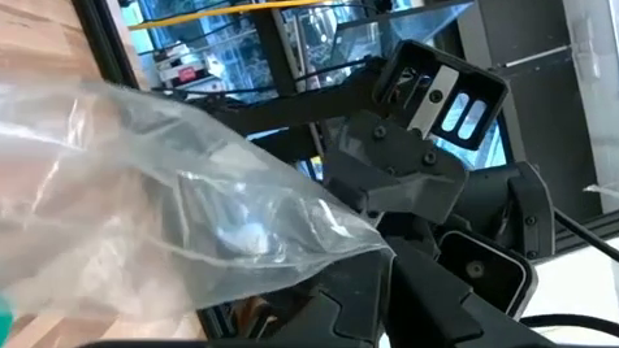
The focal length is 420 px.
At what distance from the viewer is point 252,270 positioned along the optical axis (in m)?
0.112

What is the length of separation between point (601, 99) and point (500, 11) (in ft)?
3.870

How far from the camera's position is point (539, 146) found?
3781mm

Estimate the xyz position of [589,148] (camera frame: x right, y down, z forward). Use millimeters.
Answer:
(2620, -238, 3770)

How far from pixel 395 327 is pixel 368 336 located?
0.030m

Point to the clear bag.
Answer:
(362, 244)

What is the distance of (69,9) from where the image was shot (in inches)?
25.33

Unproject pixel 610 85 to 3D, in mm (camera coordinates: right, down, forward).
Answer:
(2532, -750, 3385)

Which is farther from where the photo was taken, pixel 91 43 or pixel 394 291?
pixel 91 43

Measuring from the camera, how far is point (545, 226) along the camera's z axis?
258 millimetres

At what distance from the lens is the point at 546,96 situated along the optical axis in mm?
3710

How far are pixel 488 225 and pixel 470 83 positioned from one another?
0.348 ft

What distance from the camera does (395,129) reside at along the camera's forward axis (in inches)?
7.09

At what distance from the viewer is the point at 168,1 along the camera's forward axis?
318.4cm

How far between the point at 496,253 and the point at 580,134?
4303mm

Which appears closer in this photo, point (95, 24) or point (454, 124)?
point (454, 124)

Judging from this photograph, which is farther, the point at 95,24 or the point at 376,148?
the point at 95,24

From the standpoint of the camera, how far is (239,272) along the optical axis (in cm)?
11.3
